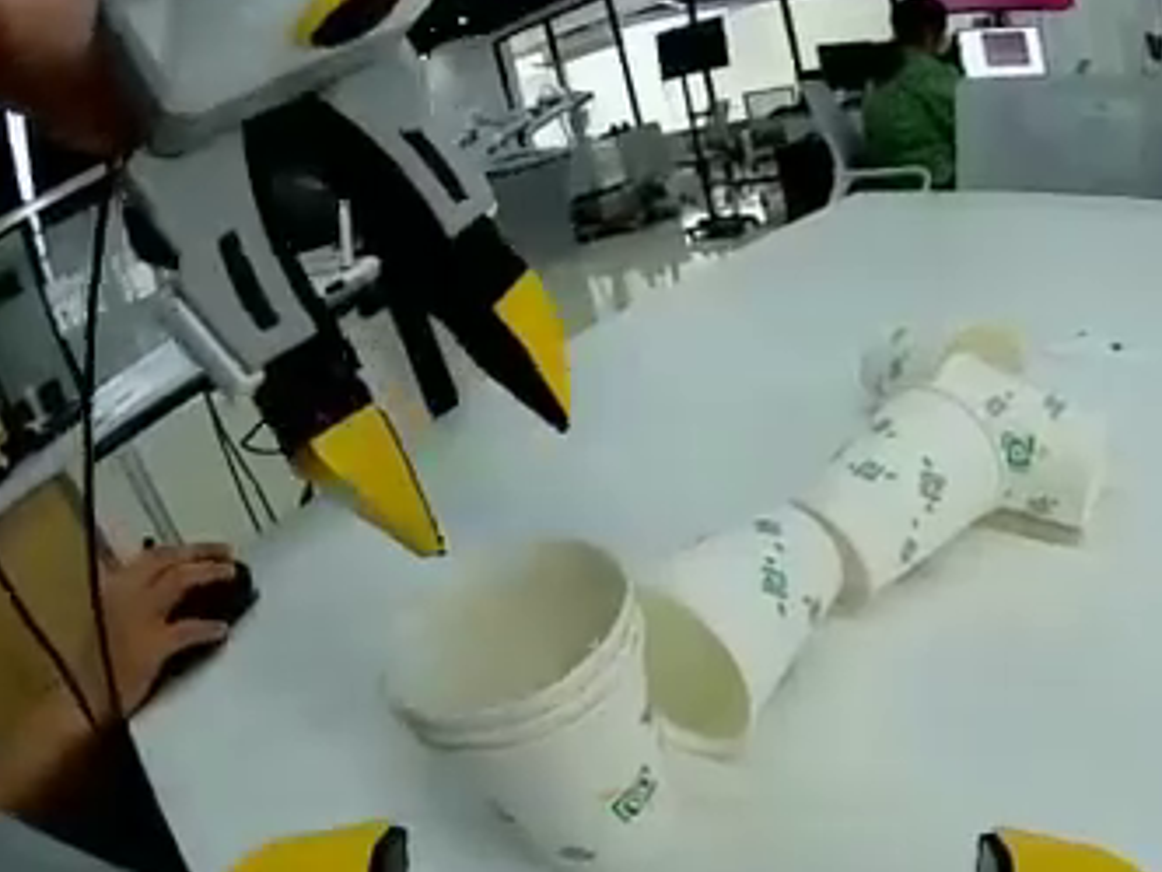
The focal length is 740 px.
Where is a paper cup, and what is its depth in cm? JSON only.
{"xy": [733, 607], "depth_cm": 24.1}
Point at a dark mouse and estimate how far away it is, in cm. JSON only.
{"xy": [218, 600], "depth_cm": 40.2}
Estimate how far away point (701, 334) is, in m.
0.667
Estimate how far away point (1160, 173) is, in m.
0.835
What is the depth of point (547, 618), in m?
0.222
